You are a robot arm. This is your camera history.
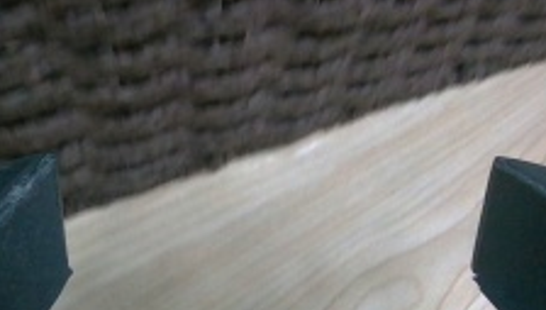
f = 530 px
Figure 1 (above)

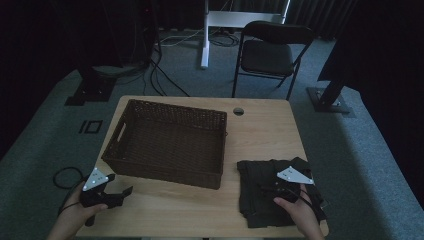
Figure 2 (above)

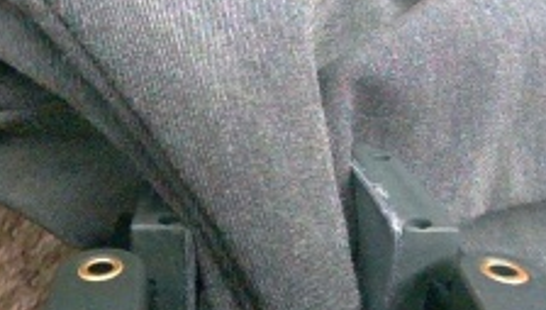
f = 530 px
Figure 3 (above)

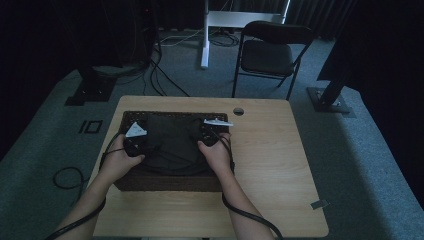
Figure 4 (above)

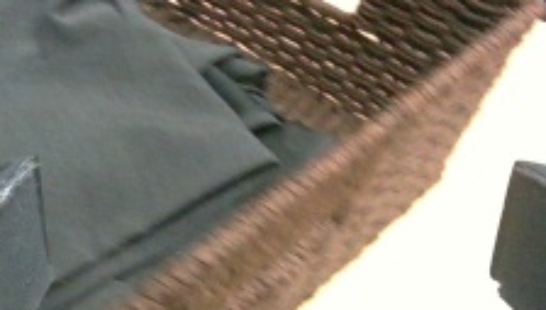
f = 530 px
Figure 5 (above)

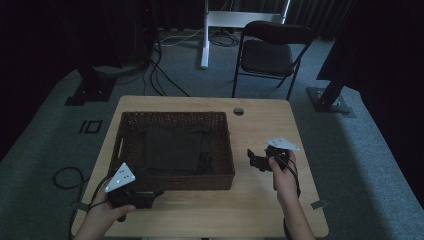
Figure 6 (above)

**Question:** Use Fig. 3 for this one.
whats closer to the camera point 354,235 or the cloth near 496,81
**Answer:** point 354,235

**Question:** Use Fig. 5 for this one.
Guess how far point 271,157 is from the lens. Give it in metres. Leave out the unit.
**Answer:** 0.264

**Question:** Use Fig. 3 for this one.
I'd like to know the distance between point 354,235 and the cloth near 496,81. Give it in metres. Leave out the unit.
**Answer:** 0.051

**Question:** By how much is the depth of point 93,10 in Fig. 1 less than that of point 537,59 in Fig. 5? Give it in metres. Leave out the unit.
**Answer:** 0.366

